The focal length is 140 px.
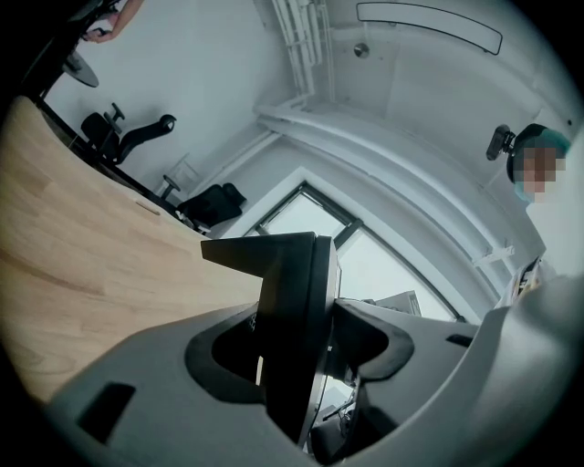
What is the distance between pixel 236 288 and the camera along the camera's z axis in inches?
21.83

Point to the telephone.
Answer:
(291,274)

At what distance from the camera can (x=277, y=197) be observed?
1737 mm

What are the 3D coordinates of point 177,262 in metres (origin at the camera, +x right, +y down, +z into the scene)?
(-0.376, 0.091, 0.356)

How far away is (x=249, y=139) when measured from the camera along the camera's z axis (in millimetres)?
1910

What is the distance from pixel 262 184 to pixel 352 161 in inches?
42.23

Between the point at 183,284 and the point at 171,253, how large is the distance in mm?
123

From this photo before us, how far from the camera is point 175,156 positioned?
4.377 feet

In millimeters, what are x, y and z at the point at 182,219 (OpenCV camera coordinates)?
(-1121, -144, 1150)

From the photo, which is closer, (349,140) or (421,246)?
(421,246)

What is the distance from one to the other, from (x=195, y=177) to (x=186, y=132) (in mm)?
635

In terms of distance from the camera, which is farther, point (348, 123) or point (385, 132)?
point (348, 123)

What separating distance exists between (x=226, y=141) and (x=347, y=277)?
2.44 m

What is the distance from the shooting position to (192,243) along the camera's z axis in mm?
503

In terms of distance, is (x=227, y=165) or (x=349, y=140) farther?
(x=227, y=165)

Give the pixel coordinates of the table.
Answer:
(83, 247)

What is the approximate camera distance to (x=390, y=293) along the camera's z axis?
1.21 metres

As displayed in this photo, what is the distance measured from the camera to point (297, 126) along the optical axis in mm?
1468

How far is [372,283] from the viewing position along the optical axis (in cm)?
129.3
